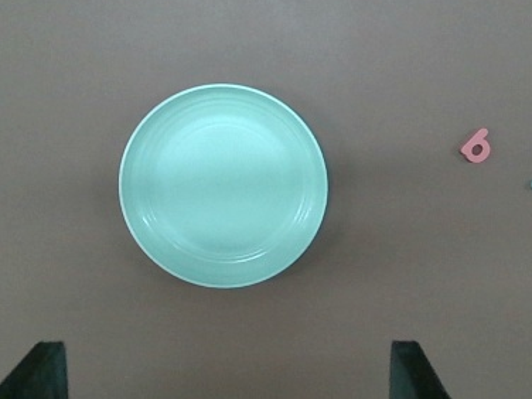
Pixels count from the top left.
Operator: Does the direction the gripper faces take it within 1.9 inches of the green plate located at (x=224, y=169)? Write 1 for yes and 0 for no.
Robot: 1
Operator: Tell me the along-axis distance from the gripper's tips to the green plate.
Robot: 14.9 inches.
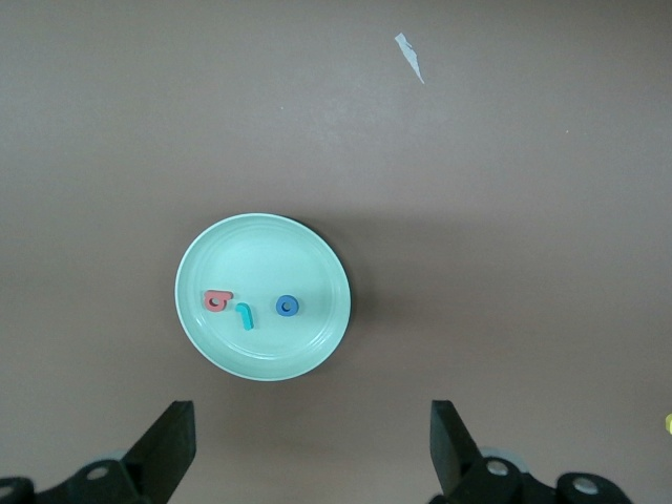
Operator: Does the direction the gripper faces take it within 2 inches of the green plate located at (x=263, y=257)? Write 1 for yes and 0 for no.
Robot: 0
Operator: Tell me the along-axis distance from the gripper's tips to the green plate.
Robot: 12.1 inches.
